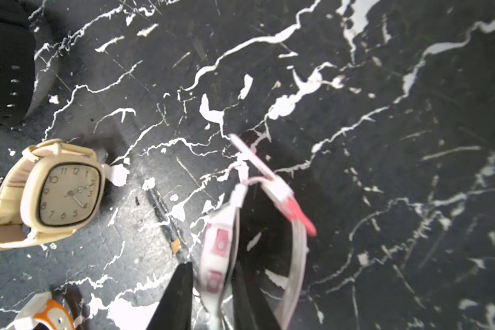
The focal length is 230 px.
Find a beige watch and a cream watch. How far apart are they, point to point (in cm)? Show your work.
Beige watch: pixel (48, 198), depth ≈ 10.0 cm
Cream watch: pixel (43, 311), depth ≈ 12.0 cm
Gap across the image ≈ 6.2 cm
Depth gap = 12.0 - 10.0 = 2.0 cm
Straight-line distance = sqrt(gap across the image^2 + depth gap^2) = sqrt(6.2^2 + 2.0^2) = 6.5 cm
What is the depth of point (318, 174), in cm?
10.6
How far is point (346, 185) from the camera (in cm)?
10.4
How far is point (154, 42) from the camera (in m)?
0.123
